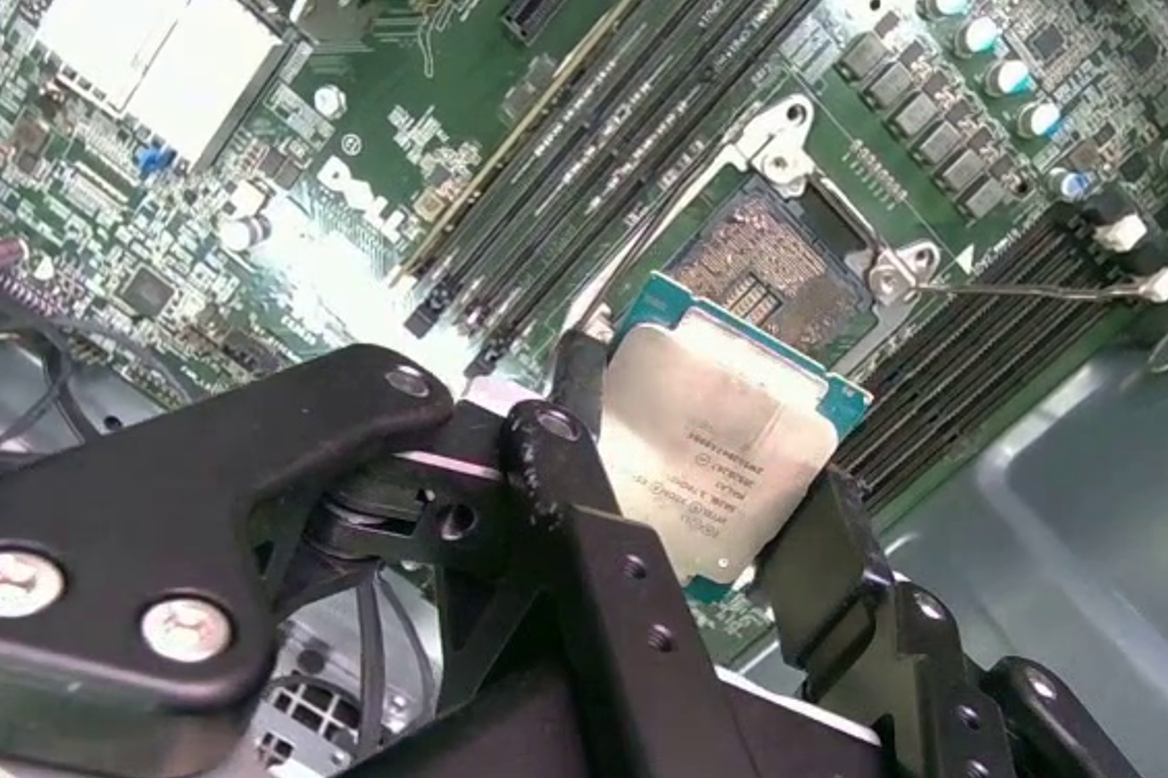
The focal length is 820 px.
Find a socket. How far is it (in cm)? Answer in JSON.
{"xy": [783, 272], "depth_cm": 24.0}
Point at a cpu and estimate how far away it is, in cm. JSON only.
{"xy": [721, 450], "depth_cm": 14.3}
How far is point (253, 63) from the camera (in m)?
0.21
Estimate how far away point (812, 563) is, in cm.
13.9
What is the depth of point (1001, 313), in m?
0.25
